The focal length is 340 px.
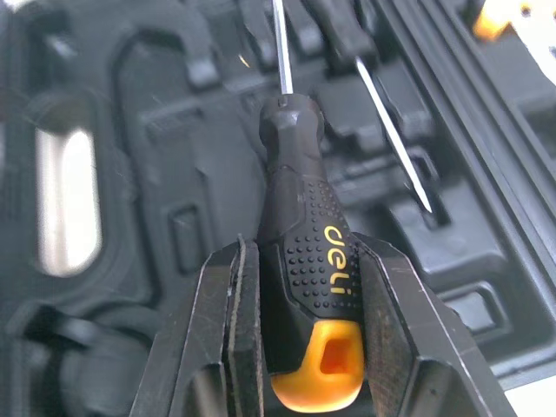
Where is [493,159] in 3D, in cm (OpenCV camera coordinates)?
(7.9, -1.9, 12.4)

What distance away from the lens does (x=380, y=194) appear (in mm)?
138

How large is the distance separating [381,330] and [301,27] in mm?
146

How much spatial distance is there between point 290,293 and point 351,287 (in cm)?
1.5

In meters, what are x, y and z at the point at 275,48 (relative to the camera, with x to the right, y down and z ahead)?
(-0.001, -0.077, 0.160)

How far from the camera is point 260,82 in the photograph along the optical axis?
0.163 m

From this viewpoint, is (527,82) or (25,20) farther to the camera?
(25,20)

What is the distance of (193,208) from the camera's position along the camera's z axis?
0.147m

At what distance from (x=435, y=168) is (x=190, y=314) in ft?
0.379

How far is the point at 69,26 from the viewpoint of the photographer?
0.181 meters

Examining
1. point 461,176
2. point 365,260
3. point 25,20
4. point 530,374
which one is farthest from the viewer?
point 25,20

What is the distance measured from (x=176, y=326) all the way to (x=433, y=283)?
9.4 centimetres

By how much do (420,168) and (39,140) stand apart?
0.166 meters

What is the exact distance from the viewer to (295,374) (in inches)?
3.00

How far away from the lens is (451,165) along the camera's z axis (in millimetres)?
132

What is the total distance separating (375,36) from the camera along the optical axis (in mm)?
158

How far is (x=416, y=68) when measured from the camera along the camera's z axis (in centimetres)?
14.1

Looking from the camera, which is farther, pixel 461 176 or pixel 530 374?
pixel 461 176

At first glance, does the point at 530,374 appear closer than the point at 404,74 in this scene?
Yes

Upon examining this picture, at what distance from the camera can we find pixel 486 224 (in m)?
0.121

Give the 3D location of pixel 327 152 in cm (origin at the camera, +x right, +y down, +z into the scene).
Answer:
(2.1, -2.5, 14.7)

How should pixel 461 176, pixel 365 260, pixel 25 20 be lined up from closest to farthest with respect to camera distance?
1. pixel 365 260
2. pixel 461 176
3. pixel 25 20

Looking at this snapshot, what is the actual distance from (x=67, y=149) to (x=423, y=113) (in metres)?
0.170
